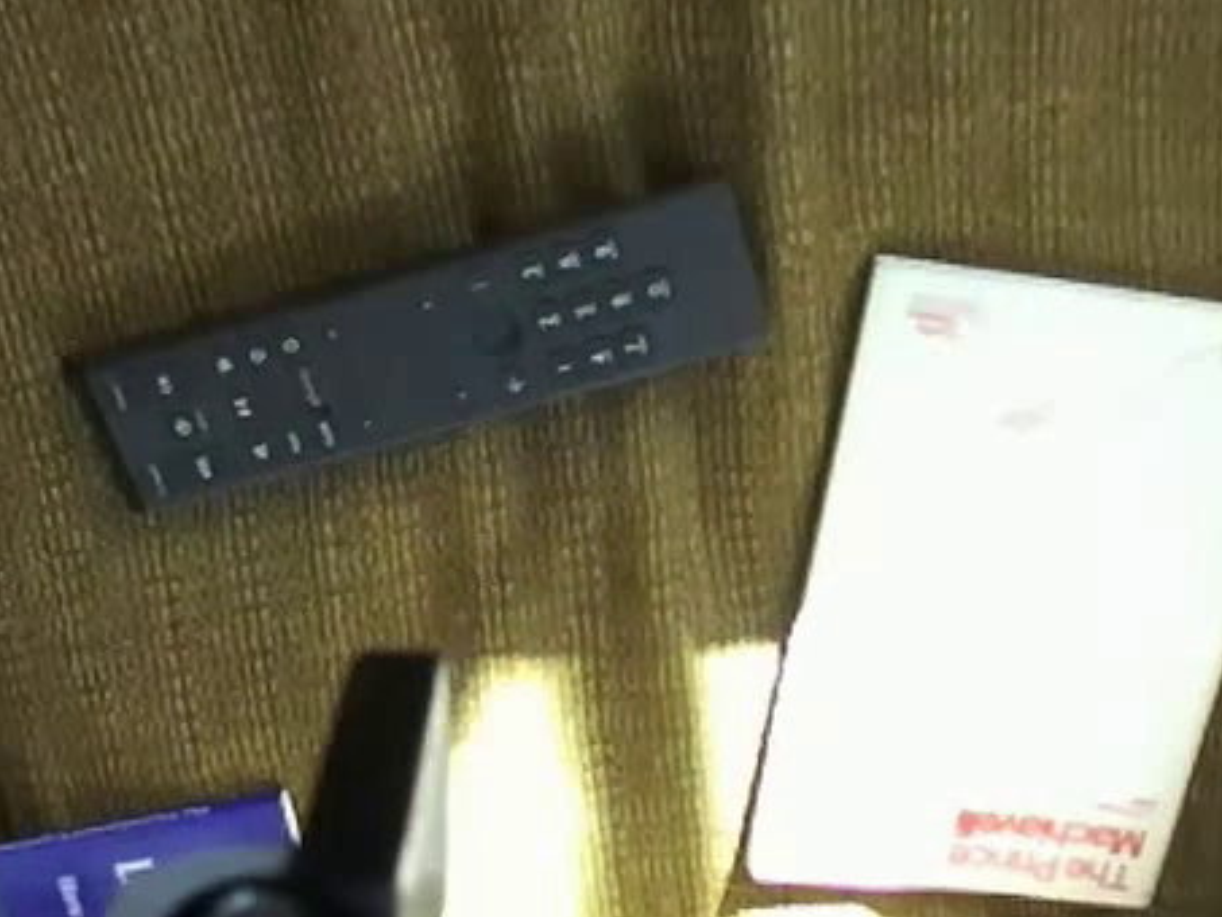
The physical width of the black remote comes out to 4.3 cm.
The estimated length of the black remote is 17.0 cm.
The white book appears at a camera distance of 53.2 cm.
